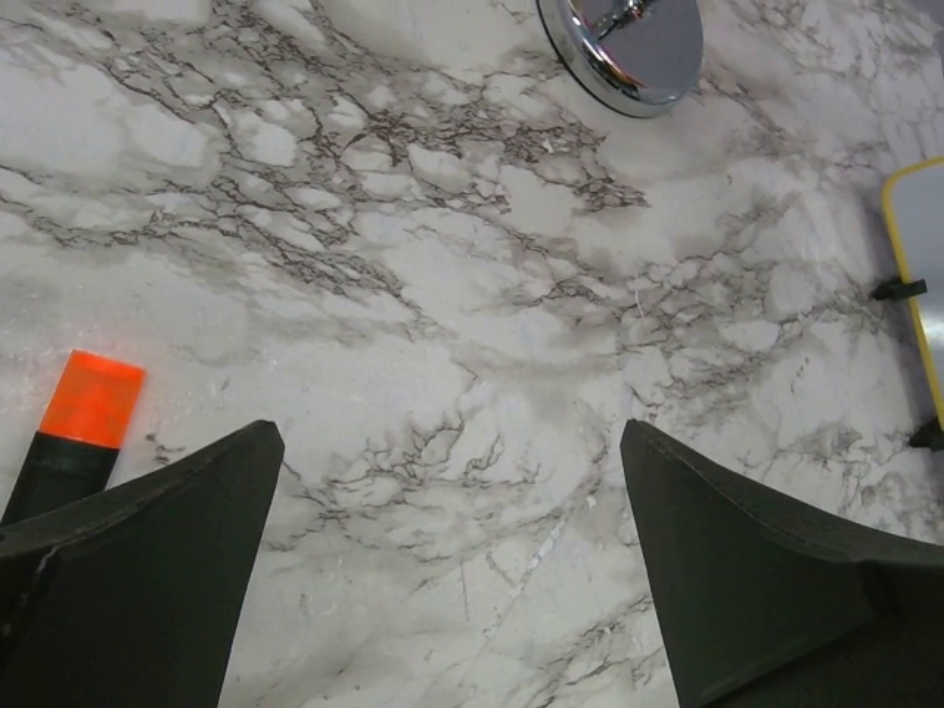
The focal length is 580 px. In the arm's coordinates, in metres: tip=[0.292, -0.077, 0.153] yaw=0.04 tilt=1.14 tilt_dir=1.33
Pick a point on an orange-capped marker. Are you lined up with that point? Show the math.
Orange-capped marker: at (77, 443)
Where the gripper would land if it went straight down: (307, 451)
Offset right in the image ≈ -0.089 m
Offset up in the image ≈ 0.001 m
Image right, in the arm's axes = (cos(yaw), sin(yaw)) = (cos(0.04), sin(0.04)) = (0.999, 0.040)
Image up, in the arm's axes = (-sin(yaw), cos(yaw)) = (-0.040, 0.999)
Move = offset right × image right + offset up × image up = -0.089 × (0.999, 0.040) + 0.001 × (-0.040, 0.999) = (-0.089, -0.003) m
Target = tip + move = (0.292, -0.077) + (-0.089, -0.003) = (0.203, -0.080) m
Distance to move = √((-0.089)² + (-0.003)²) = 0.089 m
Lined up (within 0.02 m)? 0.089 ≥ 0.02, so no
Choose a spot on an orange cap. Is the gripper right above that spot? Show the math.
Orange cap: at (90, 409)
Where the gripper would land if it went straight down: (307, 451)
Offset right in the image ≈ -0.087 m
Offset up in the image ≈ 0.013 m
Image right, in the arm's axes = (cos(yaw), sin(yaw)) = (cos(0.04), sin(0.04)) = (0.999, 0.040)
Image up, in the arm's axes = (-sin(yaw), cos(yaw)) = (-0.040, 0.999)
Move = offset right × image right + offset up × image up = -0.087 × (0.999, 0.040) + 0.013 × (-0.040, 0.999) = (-0.087, 0.010) m
Target = tip + move = (0.292, -0.077) + (-0.087, 0.010) = (0.205, -0.067) m
Distance to move = √((-0.087)² + 0.010²) = 0.088 m
Lined up (within 0.02 m)? 0.088 ≥ 0.02, so no
